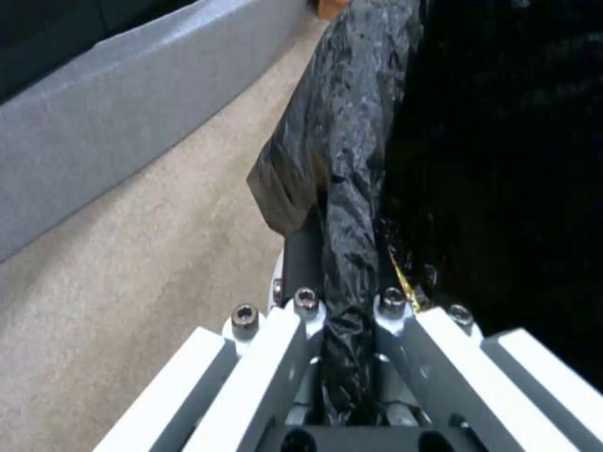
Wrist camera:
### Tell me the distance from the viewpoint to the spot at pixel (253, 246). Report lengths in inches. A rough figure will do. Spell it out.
twenty-two inches

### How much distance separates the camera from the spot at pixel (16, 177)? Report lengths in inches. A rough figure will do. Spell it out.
seventeen inches

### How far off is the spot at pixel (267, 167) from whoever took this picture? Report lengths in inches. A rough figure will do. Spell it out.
six inches

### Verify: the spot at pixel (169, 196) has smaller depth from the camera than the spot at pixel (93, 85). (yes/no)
no

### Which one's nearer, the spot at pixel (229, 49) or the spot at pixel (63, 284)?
the spot at pixel (63, 284)

